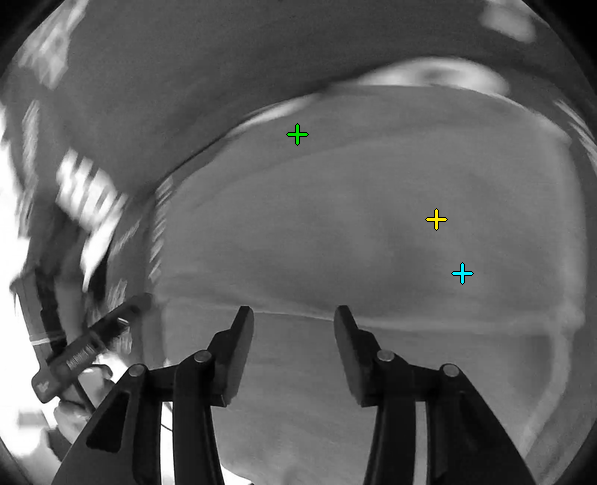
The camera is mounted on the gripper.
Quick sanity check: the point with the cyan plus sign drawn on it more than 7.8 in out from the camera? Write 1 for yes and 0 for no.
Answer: 0
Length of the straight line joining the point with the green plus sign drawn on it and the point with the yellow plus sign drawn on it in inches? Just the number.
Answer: 6
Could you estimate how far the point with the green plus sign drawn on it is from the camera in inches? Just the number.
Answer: 8
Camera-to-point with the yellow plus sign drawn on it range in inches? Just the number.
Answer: 5
